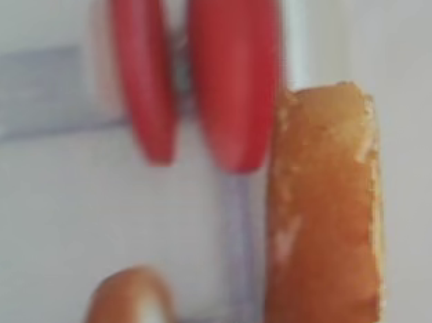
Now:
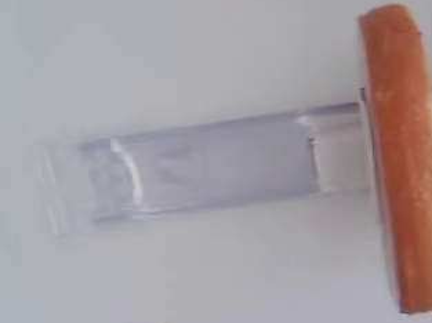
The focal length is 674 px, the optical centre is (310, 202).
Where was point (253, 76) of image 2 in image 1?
[39, 299]
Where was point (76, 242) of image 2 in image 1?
out of view
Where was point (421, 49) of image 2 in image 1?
out of view
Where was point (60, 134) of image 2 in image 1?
out of view
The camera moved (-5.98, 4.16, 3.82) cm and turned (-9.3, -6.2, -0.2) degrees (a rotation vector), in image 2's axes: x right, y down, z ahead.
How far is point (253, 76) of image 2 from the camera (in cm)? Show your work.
Same point in image 1: (39, 299)
Lens distortion: small
With the camera's turn undone = (39, 299) rotated by (9.3, 6.2, 0.2) degrees = (123, 187)
Shift in x = 123 - 253 = -130 px
Pixels from centre = 123 - 310 = -187 px
Depth = (focal length · move right - pixels from centre · move ahead) / shift = (674 · (-5.98) - (-187) · 3.82) / (-130) = (-4030.52 - (-714.34)) / (-130) = -3316.18 / (-130) = 25.5 cm
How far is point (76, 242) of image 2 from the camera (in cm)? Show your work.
Same point in image 1: out of view, so can't triangulate
Depth ≈ 27.5 cm
